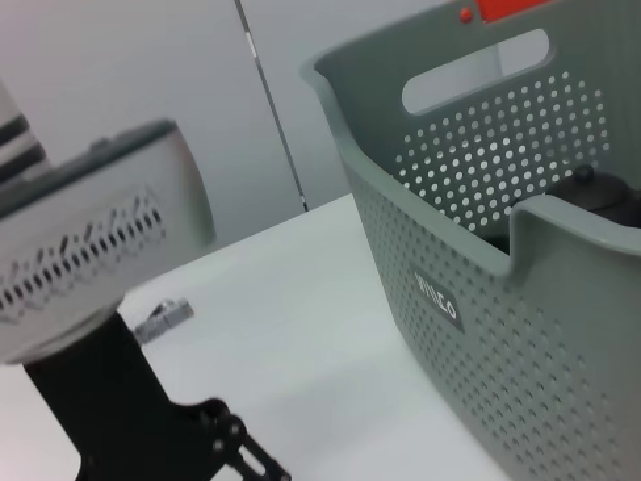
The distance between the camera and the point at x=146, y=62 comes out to 78.5 centimetres.
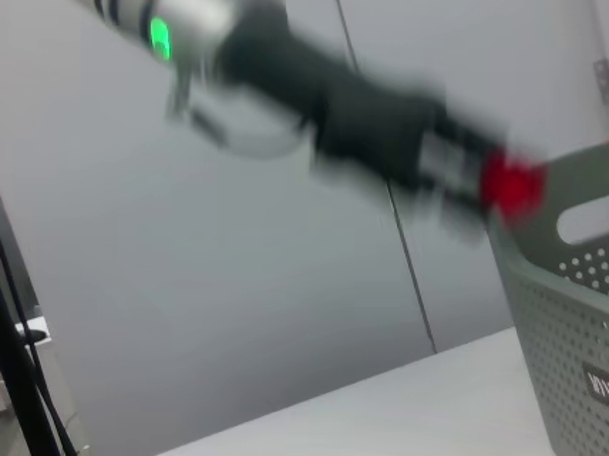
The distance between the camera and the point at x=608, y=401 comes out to 45.9 centimetres.
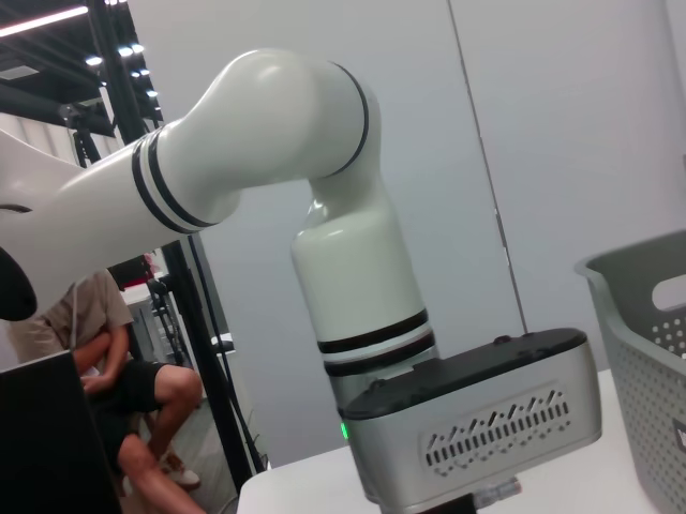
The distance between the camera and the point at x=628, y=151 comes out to 81.8 centimetres.
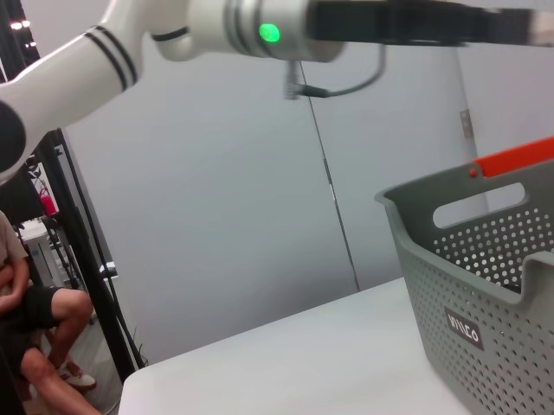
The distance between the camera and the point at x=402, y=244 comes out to 49.5 centimetres.
